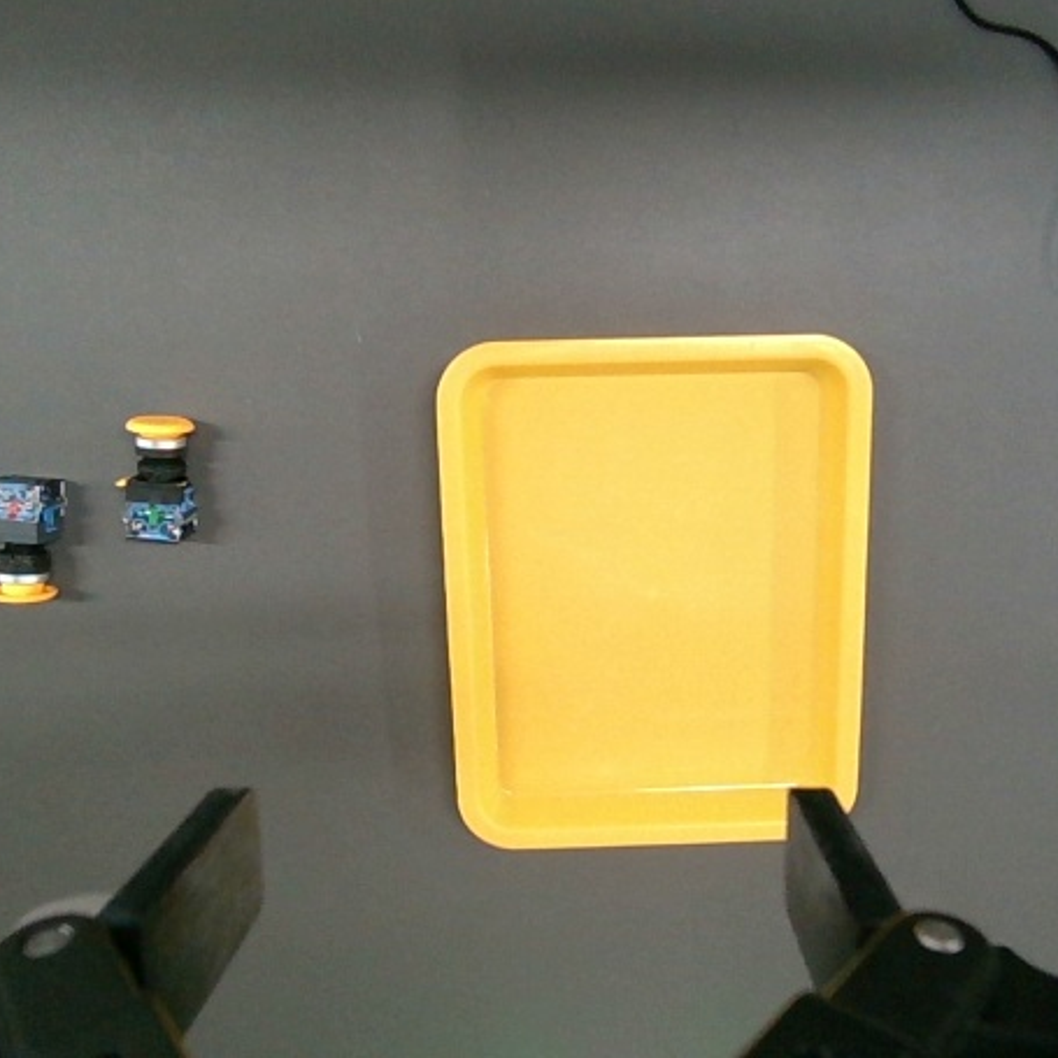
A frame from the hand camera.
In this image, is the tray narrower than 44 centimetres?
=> Yes.
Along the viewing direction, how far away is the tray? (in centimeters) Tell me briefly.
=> Approximately 58.4 centimetres.
